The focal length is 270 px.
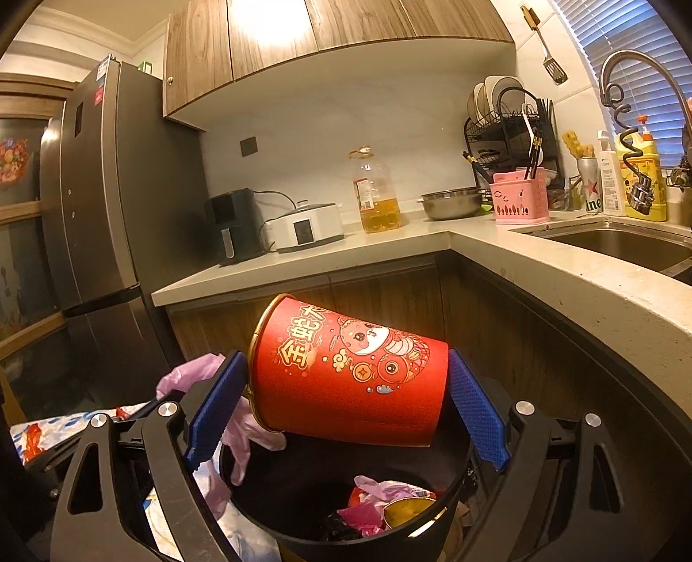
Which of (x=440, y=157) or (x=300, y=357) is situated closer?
(x=300, y=357)

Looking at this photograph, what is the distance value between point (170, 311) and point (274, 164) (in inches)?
31.98

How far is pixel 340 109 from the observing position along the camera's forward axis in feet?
3.623

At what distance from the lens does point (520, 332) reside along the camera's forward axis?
37.7 centimetres

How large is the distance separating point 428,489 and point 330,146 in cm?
127.4

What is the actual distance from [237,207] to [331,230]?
426 mm

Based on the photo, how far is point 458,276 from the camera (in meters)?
0.692

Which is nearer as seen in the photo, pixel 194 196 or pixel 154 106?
pixel 154 106

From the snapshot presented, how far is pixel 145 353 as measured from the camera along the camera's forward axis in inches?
28.46

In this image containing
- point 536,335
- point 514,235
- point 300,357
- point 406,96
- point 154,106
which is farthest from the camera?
point 406,96

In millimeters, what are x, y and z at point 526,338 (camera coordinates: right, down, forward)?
(282, 89, 353)

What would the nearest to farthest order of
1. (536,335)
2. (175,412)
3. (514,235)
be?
(175,412) → (536,335) → (514,235)

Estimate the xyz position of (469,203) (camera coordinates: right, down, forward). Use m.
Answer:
(0.470, -0.296, 0.935)

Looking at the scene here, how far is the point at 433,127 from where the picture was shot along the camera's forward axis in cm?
108.8

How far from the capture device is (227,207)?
1.035 m

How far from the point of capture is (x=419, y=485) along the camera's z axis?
0.314 meters

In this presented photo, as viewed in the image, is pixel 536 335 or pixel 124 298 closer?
pixel 536 335

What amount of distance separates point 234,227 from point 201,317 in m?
0.403

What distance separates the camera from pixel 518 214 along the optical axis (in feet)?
1.838

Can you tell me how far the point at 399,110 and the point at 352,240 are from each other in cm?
73.7

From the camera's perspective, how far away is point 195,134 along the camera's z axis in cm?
110.4

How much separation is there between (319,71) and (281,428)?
1222 millimetres

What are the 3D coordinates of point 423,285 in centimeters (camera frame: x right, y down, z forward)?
(20.8, 1.1, 71.8)
